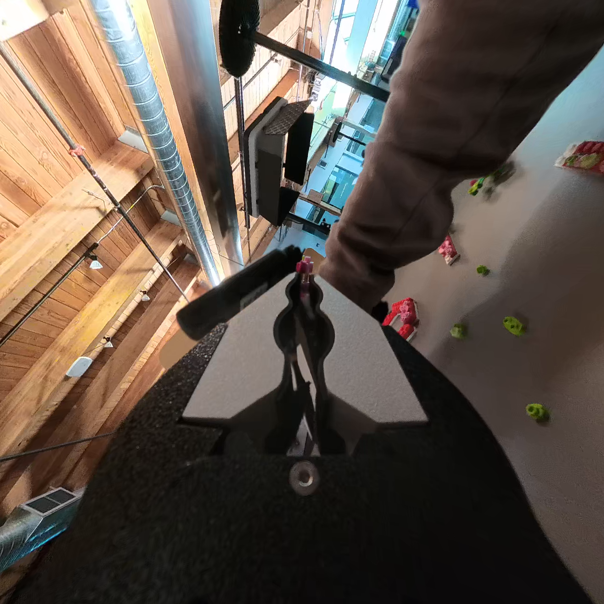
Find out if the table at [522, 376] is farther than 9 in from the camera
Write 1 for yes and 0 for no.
0
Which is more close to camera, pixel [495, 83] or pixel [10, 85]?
pixel [495, 83]
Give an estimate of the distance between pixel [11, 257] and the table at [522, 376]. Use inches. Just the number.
126.9
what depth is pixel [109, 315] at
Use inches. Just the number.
127.7
